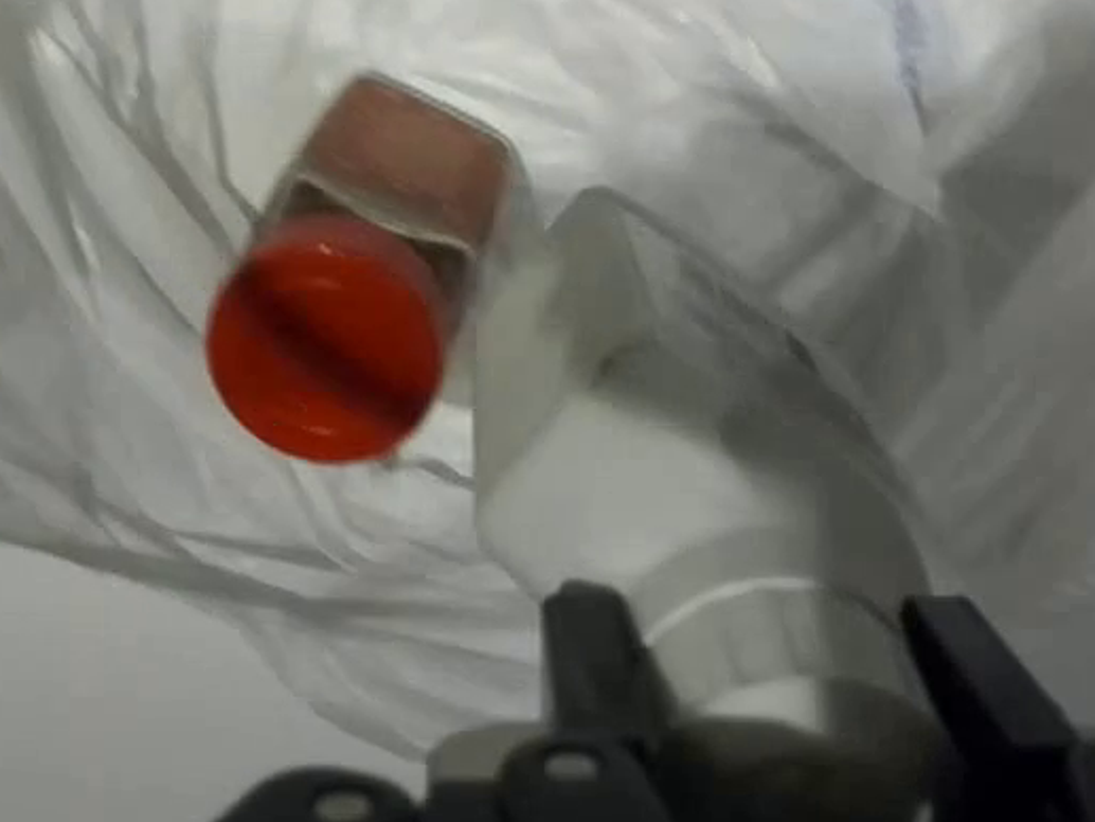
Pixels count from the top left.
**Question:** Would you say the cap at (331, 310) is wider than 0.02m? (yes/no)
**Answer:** Yes.

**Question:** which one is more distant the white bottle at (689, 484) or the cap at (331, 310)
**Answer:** The cap.

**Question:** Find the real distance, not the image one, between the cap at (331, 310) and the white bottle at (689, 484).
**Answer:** 0.123m.

